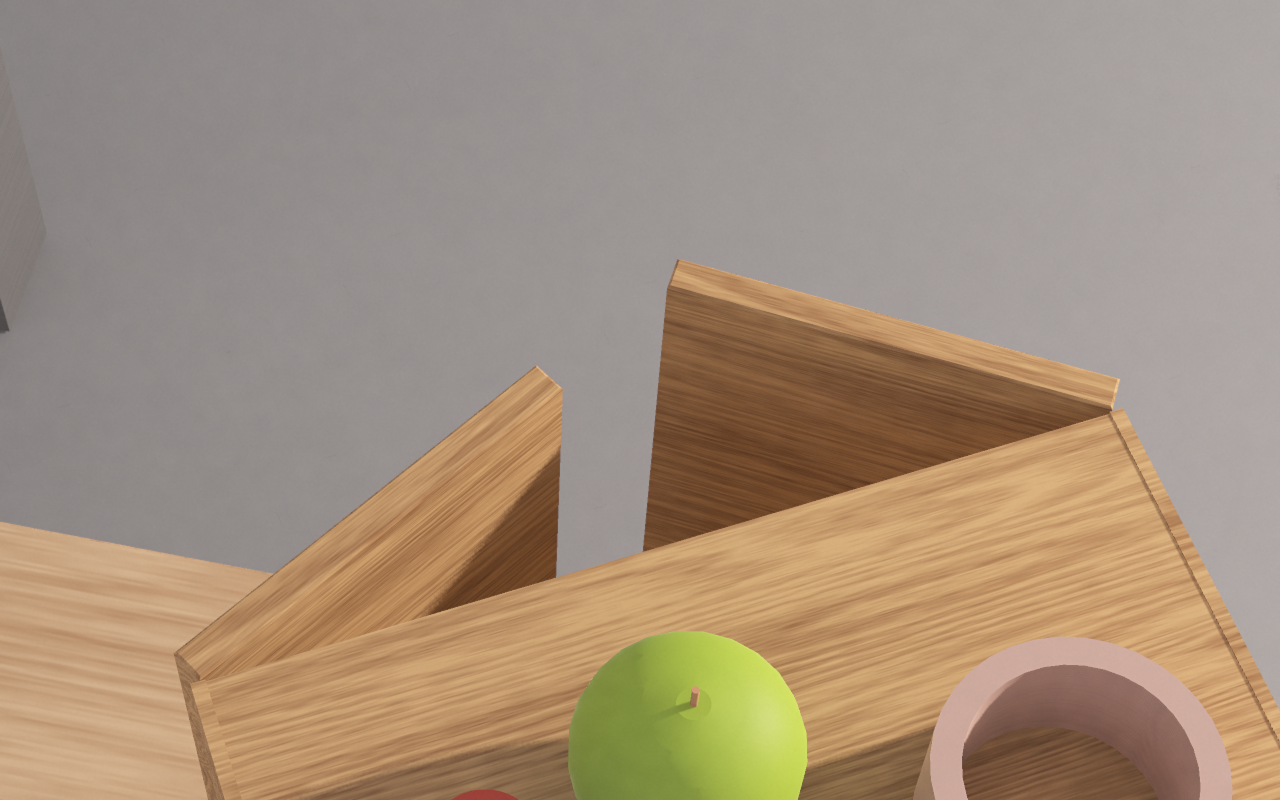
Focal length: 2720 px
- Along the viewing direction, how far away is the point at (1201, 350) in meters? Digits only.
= 2.38
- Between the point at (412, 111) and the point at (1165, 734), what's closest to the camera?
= point at (1165, 734)
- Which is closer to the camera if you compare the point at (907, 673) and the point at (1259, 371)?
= point at (907, 673)
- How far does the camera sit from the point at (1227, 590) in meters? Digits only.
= 2.26
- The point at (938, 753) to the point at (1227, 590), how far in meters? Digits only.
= 1.45
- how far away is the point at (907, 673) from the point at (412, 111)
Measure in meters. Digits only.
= 1.62
